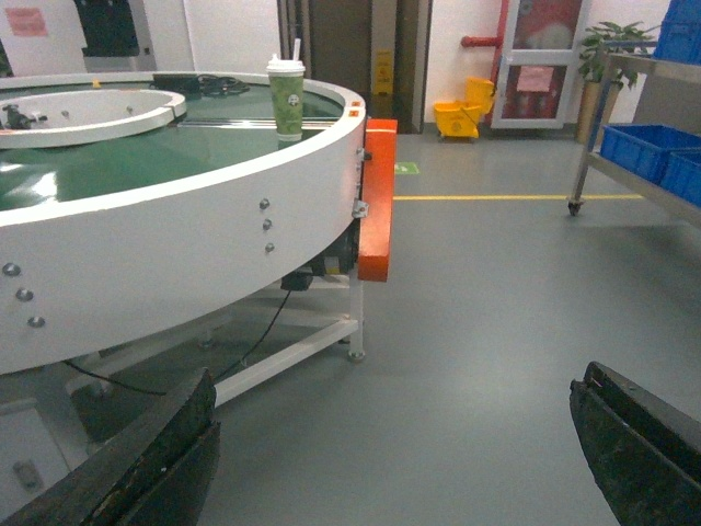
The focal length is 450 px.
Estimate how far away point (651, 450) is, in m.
0.08
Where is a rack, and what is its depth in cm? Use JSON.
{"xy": [675, 205], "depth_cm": 188.2}
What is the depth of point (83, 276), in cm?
64.0
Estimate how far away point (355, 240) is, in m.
1.19
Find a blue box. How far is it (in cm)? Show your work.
Position in the image: (682, 175)
Edges: (680, 153), (680, 196)
Size in the image = 196 - 153 = 43 px
Actual size: about 18.1 cm
Distance = focal length * actual size / size in the image = 450 * 18.1 / 43 = 189.4 cm
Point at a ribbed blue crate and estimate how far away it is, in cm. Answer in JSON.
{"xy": [641, 148], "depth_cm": 210.7}
